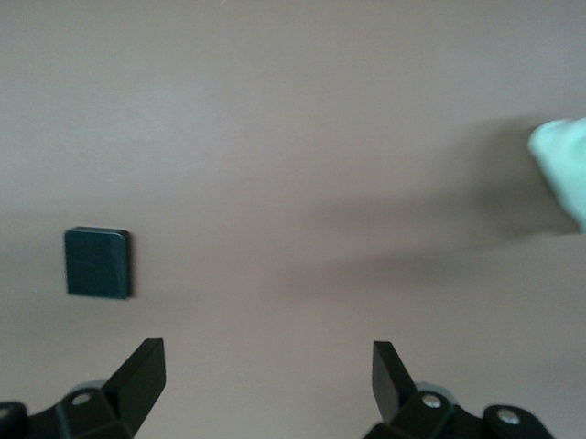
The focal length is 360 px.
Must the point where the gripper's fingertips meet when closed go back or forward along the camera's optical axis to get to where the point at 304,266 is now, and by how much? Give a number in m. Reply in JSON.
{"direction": "forward", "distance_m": 0.255}

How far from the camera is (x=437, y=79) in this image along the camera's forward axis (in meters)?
0.38

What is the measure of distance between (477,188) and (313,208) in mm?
186

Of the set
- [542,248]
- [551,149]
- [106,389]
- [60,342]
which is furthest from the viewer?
[60,342]

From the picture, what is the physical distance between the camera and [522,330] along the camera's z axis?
425mm

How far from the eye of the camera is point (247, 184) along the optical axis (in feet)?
1.32

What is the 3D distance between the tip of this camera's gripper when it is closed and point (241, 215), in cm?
26.1

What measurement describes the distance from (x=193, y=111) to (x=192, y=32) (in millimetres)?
82

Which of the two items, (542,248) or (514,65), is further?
(542,248)

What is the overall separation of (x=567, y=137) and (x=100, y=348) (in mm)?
573

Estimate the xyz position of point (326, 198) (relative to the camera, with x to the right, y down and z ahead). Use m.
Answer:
(0.035, -0.026, 0.404)

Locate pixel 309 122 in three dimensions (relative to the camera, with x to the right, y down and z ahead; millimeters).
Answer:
(15, -109, 389)

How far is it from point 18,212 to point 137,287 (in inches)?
6.53

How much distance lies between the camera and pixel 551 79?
1.226 ft

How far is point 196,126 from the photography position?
394 mm

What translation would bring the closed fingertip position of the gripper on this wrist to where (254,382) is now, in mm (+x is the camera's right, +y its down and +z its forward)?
(-42, 146, 284)

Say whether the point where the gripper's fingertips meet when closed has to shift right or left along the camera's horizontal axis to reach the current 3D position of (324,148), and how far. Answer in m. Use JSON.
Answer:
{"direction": "right", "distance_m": 0.043}

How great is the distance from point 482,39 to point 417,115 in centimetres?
10.0

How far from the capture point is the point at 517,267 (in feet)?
1.35

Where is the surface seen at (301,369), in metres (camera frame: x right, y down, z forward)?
(0.008, 0.186, 0.443)

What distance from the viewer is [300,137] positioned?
39.3 cm

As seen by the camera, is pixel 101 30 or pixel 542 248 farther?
pixel 542 248

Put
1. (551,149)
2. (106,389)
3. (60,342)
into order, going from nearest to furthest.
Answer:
(106,389)
(551,149)
(60,342)

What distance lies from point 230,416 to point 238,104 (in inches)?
15.33

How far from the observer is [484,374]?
17.18 inches

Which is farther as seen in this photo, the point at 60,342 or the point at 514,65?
the point at 60,342

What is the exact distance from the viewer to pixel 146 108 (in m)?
0.39
